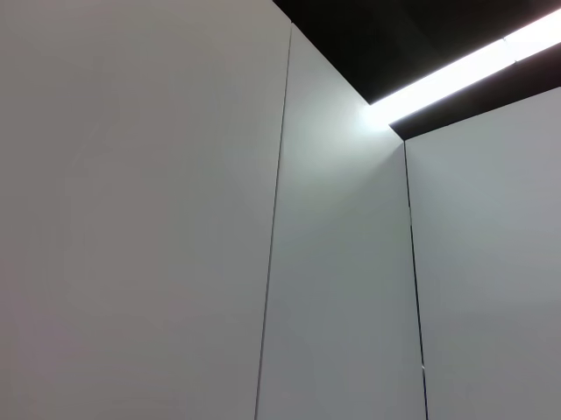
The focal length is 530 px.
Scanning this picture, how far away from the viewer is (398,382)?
881mm

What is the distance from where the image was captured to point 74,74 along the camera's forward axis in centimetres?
50.5

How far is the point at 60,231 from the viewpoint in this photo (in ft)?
1.473

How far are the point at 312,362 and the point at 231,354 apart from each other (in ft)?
0.523

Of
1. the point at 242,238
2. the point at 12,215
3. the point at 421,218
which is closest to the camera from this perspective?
the point at 12,215

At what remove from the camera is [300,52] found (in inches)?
36.20

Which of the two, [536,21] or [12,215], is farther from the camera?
[536,21]

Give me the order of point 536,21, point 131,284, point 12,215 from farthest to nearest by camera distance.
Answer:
point 536,21 > point 131,284 > point 12,215

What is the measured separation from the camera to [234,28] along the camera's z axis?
29.98 inches

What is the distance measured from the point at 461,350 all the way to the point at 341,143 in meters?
0.419

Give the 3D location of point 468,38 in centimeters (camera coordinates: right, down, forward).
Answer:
(106.3, -96.1, 296.0)

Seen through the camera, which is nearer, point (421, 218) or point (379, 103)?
point (421, 218)

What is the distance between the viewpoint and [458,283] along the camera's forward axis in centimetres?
99.2

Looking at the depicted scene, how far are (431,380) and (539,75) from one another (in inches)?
100.31

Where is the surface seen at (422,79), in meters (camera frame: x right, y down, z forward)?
(0.810, -0.732, 2.940)

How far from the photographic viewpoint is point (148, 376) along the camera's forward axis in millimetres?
481

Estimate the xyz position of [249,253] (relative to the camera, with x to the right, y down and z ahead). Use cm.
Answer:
(-3.1, 5.0, 64.7)

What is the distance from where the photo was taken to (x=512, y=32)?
2.616 metres

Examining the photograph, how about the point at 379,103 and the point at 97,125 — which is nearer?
the point at 97,125

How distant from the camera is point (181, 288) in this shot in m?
0.541

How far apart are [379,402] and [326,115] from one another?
0.478m

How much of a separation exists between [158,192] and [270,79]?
333mm

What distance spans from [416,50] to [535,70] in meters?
0.645
